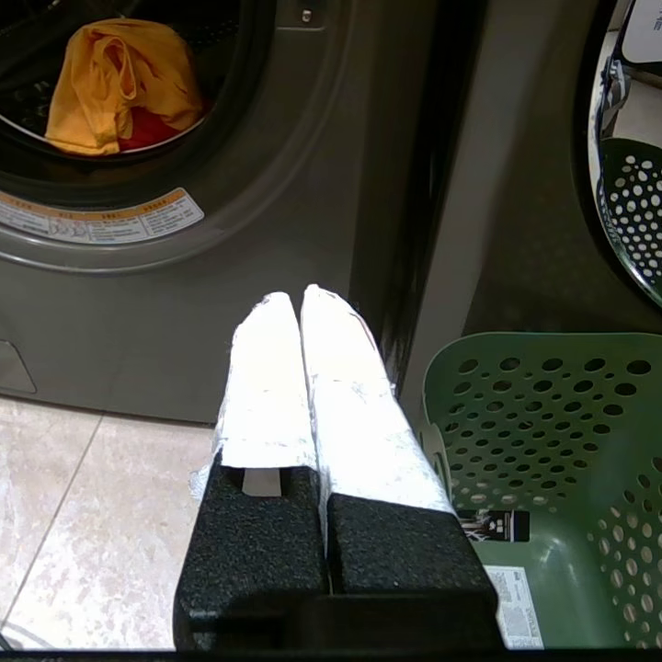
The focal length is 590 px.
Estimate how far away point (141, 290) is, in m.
0.67
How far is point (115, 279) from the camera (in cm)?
65.4
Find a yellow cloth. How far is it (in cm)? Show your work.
Location: (125, 65)
Edge pixels: (51, 100), (192, 66)
Apparent size = sqrt((192 - 51)**2 + (100 - 66)**2) = 145 px
Actual size ~ 16.5 cm
Depth = focal length * actual size / apparent size = 590 * 16.5 / 145 = 67.1 cm
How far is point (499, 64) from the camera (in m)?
0.42
